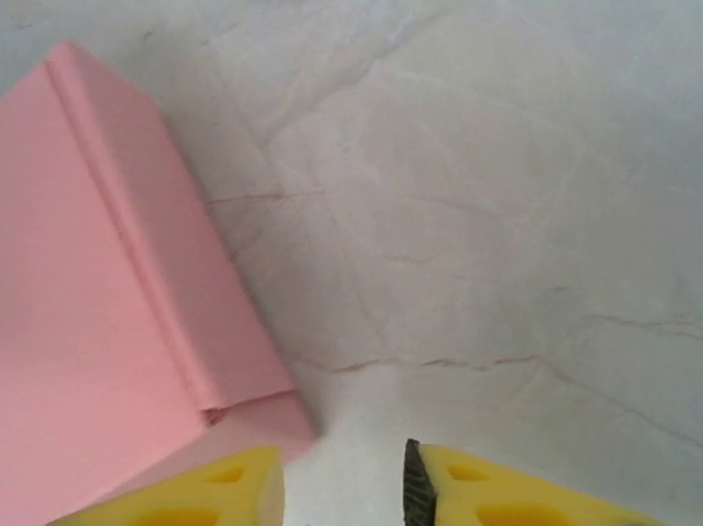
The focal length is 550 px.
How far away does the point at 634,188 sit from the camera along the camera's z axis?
5.18 inches

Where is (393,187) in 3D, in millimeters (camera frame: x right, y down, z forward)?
(11, -21, 149)

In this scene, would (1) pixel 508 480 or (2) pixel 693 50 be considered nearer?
(1) pixel 508 480

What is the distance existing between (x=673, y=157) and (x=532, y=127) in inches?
1.29

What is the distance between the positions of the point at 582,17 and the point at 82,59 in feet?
0.420

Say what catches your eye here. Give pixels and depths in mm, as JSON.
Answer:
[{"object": "box", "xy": [25, 349], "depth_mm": 127}]

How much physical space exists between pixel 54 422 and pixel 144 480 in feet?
0.084

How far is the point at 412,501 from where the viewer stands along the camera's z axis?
85 mm

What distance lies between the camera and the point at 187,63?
0.571 feet

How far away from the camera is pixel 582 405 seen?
0.130m

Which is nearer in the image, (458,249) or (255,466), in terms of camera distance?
(255,466)

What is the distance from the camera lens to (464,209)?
14.3 cm

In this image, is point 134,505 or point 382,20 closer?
point 134,505

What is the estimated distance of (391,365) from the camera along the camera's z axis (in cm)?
14.4

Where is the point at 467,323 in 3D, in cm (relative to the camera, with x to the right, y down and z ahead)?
(2.9, 1.5, 14.0)

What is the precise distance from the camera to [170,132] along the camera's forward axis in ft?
0.566

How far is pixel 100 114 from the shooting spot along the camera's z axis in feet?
0.434

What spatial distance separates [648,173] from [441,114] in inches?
2.06
